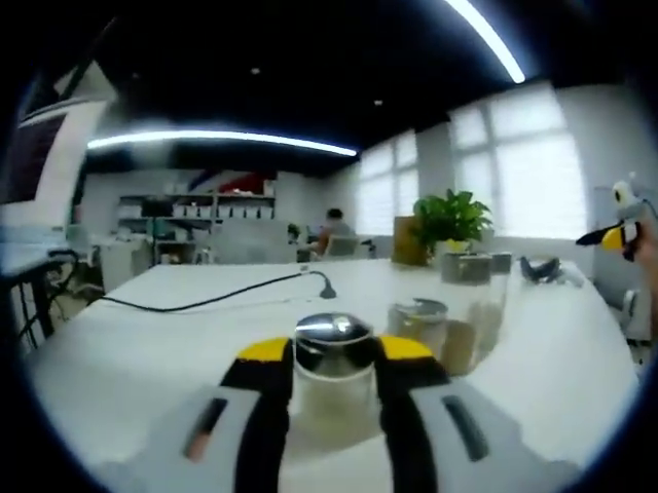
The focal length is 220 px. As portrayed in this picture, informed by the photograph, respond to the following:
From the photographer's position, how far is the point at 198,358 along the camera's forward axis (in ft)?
0.59

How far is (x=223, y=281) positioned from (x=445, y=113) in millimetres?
3291

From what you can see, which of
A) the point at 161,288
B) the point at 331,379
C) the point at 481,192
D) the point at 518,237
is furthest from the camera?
the point at 481,192

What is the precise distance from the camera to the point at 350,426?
0.327 feet

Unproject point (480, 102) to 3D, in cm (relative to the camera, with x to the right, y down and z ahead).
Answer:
(190.8, -185.6, 184.8)

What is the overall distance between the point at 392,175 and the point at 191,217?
172.47 inches

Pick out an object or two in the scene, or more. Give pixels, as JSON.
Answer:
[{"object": "white table", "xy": [555, 358]}]

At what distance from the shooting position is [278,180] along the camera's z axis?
5.18 m

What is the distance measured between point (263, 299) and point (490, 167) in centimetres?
272.1

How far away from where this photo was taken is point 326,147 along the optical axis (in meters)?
3.77

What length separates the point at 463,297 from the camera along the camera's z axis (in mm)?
162

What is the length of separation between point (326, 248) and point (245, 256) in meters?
1.46

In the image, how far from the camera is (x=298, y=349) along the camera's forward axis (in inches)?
3.96

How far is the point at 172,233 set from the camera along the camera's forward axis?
394.9 centimetres

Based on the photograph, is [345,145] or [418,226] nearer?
[418,226]

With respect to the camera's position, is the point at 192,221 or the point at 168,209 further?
the point at 192,221

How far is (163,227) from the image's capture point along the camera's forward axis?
2.74 meters

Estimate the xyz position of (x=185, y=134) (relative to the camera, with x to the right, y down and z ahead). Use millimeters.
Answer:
(-2475, -1824, 2568)
